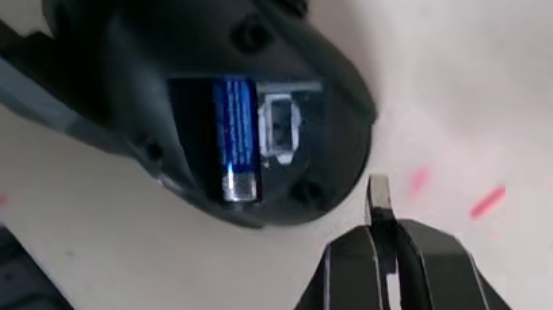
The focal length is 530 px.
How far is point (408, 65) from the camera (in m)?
0.141
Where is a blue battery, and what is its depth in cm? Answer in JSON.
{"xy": [233, 95], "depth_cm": 13.0}
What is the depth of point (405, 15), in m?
0.138
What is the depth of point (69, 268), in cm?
18.7
